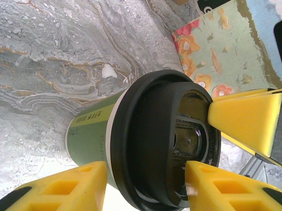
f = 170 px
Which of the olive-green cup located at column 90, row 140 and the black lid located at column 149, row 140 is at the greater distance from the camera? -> olive-green cup
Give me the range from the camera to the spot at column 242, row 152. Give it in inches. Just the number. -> 20
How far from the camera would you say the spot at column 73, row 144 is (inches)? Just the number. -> 6
